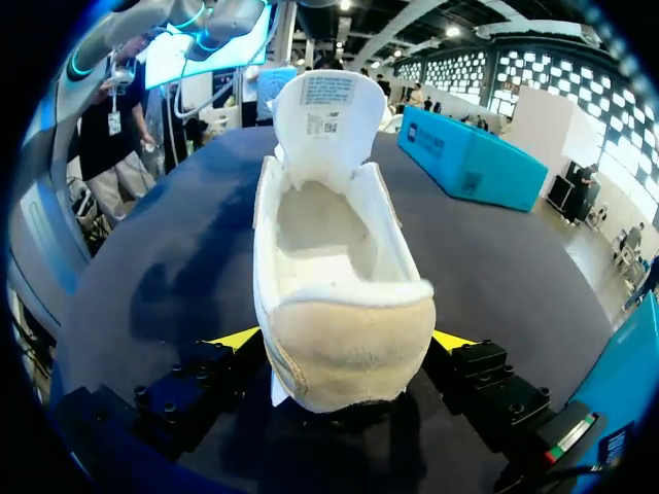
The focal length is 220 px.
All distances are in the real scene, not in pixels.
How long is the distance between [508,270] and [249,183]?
1.425 feet

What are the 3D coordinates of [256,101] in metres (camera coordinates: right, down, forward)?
(-1.297, -2.259, 2.452)

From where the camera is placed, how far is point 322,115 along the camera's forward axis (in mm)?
129

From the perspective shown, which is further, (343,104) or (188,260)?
(188,260)

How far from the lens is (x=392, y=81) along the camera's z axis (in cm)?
481.8

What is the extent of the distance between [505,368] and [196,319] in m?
0.218

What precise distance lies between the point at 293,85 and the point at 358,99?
0.046 metres

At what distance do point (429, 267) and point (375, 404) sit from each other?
0.525ft

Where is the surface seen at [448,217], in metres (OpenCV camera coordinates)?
(0.170, -0.058, 0.322)

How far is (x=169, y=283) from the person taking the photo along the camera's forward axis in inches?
6.86

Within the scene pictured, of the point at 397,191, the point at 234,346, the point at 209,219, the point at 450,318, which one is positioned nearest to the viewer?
the point at 234,346

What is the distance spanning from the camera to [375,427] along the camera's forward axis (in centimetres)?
11.3

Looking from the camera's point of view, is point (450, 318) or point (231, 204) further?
point (231, 204)

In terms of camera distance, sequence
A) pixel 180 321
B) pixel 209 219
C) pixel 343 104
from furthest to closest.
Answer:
pixel 209 219, pixel 180 321, pixel 343 104

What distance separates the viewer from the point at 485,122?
14.708ft

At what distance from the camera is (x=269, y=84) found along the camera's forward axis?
2160 mm

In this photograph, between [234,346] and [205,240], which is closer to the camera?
[234,346]

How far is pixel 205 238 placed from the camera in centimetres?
22.9

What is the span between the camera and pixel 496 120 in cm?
415.3

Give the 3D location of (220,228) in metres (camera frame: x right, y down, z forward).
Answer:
(-0.158, -0.031, 0.245)

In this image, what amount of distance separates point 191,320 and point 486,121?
283.78 inches

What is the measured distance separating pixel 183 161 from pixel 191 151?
289.2 cm

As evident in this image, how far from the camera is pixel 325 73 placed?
0.330 feet
